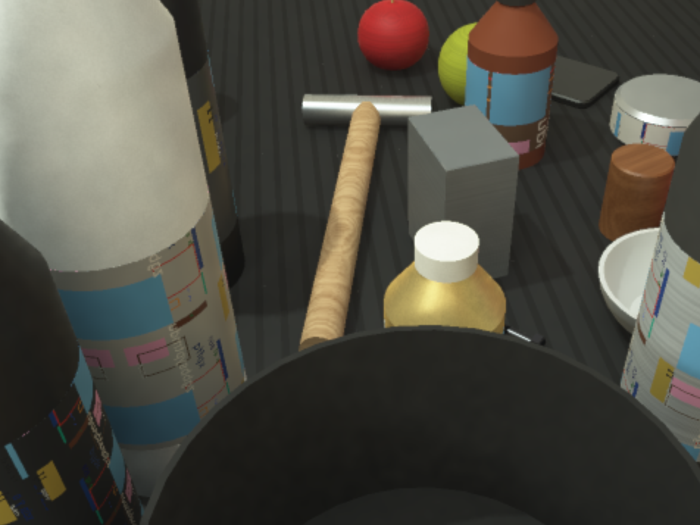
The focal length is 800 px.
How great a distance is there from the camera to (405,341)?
34.4cm

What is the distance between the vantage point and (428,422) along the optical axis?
377 millimetres

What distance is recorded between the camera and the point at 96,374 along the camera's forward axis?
1.177ft

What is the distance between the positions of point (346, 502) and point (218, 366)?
9.6cm

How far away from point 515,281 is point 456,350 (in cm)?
20.1

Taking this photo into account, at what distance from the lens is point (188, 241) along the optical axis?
1.107ft

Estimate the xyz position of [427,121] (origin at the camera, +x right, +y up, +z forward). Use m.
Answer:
(0.050, 0.091, 0.512)

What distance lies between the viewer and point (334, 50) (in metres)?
0.82

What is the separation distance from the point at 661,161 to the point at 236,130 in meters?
0.36

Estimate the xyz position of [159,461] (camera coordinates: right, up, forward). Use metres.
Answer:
(-0.095, -0.099, 0.398)

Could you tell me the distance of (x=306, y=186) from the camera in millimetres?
633

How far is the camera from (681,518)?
290 mm

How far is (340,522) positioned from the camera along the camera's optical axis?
395 mm

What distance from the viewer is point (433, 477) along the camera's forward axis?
402mm

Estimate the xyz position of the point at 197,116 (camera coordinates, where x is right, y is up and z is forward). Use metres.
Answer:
(-0.087, 0.083, 0.460)
